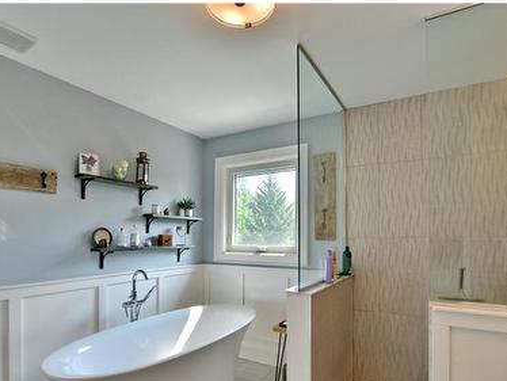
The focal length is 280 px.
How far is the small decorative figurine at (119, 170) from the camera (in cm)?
232.8
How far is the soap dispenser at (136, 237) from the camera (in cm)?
243.9
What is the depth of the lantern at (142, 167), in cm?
249.8
